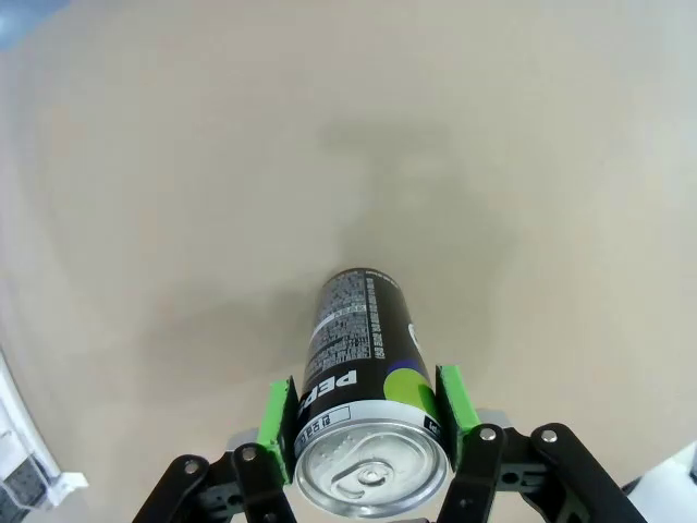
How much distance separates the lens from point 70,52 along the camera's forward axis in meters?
0.226

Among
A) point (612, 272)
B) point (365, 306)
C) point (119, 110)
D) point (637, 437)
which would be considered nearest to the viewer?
point (365, 306)

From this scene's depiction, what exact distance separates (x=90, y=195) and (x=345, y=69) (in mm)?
205

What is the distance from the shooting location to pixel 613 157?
0.247 meters

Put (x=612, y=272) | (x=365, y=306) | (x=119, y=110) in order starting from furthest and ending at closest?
(x=612, y=272), (x=119, y=110), (x=365, y=306)

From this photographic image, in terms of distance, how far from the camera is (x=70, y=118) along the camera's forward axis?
0.773 feet

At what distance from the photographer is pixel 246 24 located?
0.230 metres

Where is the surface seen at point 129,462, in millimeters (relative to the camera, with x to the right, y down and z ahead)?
(-198, 175, 287)

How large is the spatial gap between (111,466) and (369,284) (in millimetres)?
311

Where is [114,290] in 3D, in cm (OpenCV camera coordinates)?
(-17.5, 1.7, 26.0)

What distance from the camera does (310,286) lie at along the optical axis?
0.261 meters

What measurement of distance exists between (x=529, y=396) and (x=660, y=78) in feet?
0.969

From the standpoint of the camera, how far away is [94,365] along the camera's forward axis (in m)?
0.270

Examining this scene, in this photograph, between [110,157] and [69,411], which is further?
[69,411]

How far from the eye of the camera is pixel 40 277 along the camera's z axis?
0.257 metres

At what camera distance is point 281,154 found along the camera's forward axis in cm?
24.6

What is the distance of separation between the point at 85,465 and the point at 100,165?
282 mm

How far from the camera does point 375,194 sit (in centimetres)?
25.2

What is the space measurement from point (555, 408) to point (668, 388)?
0.463 feet

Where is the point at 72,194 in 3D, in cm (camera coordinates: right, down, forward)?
(-21.1, -5.6, 24.6)

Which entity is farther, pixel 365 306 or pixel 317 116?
pixel 317 116

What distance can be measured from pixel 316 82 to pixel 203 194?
0.346ft

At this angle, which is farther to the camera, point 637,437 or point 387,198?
point 637,437
